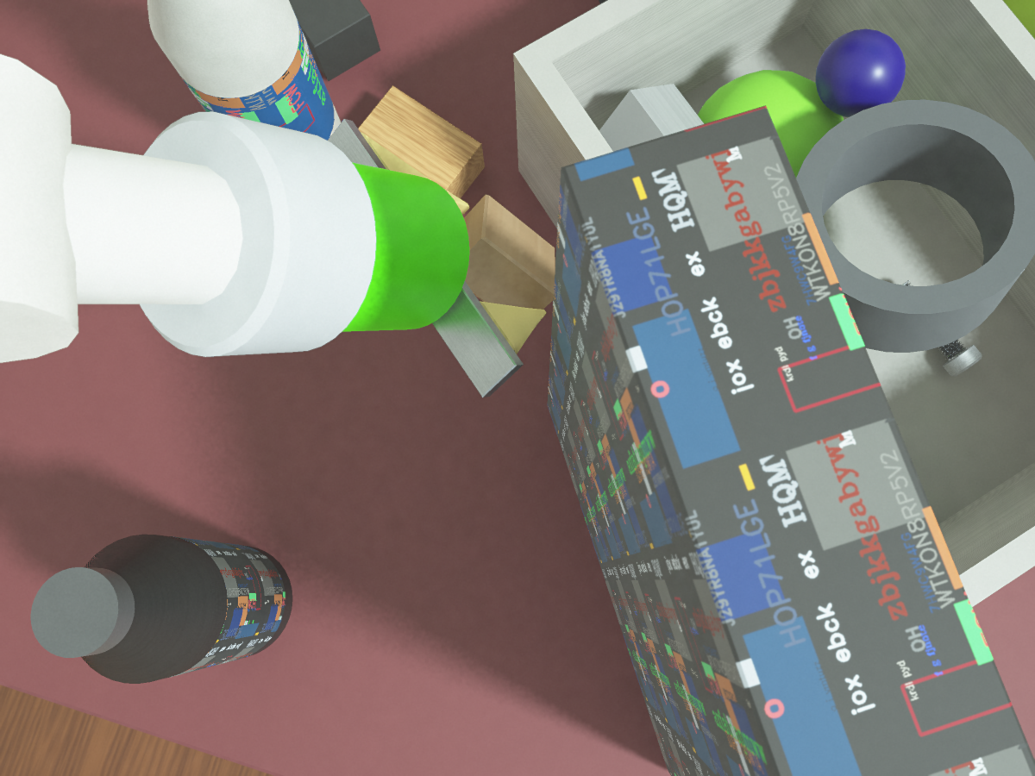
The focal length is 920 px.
Operator: Determine whether the block at 507,259 or the box at 755,479 is closer to the camera.
Robot: the box
Operator: Which is the far one, the spot at 1019,693 or the bottle at 163,607?
Robot: the spot at 1019,693
Operator: Taking depth into account, what's the distance between the block at 507,259 and the bottle at 163,607 in millimeters?
Robot: approx. 194mm
Operator: is the camera less than 1000mm away from the spot at 166,393
Robot: yes
